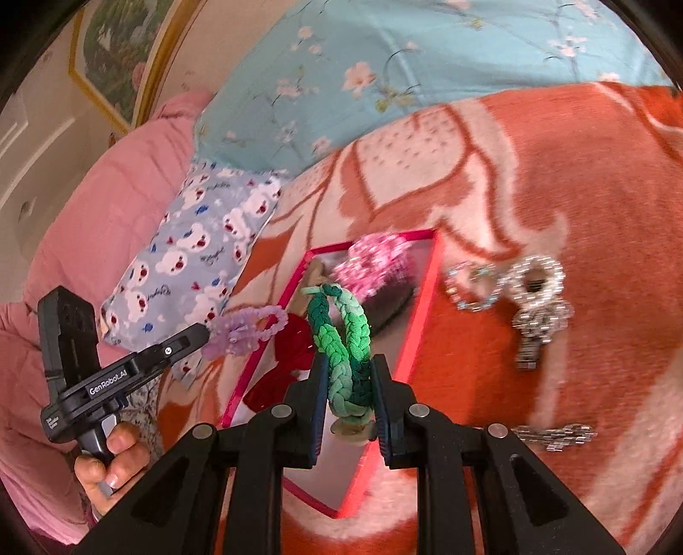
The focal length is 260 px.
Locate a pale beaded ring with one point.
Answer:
(472, 286)

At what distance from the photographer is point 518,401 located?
154 mm

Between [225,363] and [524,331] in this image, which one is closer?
[524,331]

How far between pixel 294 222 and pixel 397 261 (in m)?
0.32

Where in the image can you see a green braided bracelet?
(347, 342)

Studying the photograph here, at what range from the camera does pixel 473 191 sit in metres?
0.29

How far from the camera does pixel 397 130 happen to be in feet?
1.21

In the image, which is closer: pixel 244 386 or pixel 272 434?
pixel 272 434

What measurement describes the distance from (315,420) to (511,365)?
0.18 metres

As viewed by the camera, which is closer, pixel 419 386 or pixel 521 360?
pixel 521 360

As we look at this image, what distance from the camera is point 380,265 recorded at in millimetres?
271

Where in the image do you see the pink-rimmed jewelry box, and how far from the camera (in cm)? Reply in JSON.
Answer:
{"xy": [421, 308], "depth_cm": 22.4}

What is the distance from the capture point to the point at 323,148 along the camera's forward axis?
499 millimetres

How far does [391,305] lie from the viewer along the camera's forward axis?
0.824 ft

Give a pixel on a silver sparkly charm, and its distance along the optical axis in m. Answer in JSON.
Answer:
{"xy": [536, 299], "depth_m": 0.177}

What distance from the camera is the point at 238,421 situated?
291 mm

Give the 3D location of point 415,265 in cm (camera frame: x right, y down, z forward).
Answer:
(6.9, -2.7, 25.5)

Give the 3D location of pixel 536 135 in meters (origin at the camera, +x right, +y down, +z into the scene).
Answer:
(0.253, -0.210, 0.234)

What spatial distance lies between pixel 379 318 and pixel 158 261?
0.49 metres

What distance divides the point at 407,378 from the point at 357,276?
12.5 centimetres

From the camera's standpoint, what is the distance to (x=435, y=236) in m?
0.26

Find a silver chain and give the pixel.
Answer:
[555,433]
